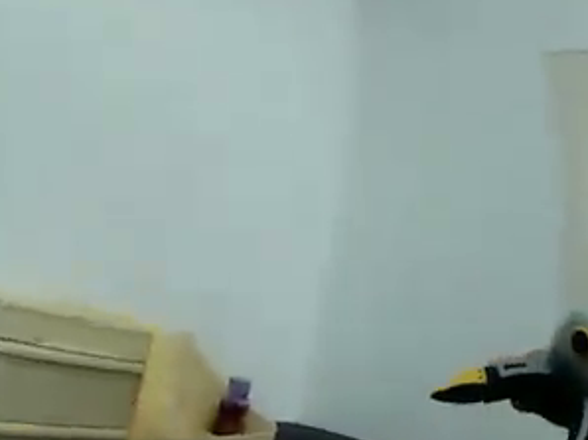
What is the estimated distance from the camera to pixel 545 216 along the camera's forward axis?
28.39 inches

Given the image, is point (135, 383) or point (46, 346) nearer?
point (46, 346)

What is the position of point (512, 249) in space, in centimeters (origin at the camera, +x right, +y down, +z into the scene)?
(43.4, 3.9, 74.4)

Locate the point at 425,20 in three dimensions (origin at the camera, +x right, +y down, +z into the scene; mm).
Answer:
(381, -552, 1022)

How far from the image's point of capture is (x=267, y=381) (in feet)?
2.518

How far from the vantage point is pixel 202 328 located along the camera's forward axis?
64.2cm

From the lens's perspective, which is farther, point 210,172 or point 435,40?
point 435,40

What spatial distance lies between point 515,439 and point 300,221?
610 mm

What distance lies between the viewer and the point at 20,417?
219 millimetres

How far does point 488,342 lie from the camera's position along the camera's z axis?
714 mm

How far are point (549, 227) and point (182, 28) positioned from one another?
2.452ft

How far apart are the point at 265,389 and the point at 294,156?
1.545ft

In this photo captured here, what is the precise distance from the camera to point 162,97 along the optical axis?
0.595 metres

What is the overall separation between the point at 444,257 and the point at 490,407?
30.9cm

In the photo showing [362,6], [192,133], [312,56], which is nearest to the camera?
[192,133]

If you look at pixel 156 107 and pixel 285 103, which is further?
pixel 285 103

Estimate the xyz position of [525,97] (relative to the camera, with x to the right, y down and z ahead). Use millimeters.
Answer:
(530, -290, 811)

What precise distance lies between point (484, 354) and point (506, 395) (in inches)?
17.17

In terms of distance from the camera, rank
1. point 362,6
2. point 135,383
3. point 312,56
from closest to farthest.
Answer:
point 135,383 → point 312,56 → point 362,6

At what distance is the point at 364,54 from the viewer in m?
1.107

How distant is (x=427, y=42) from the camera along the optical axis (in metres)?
1.000

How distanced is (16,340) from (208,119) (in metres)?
0.510

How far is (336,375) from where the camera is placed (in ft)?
2.822
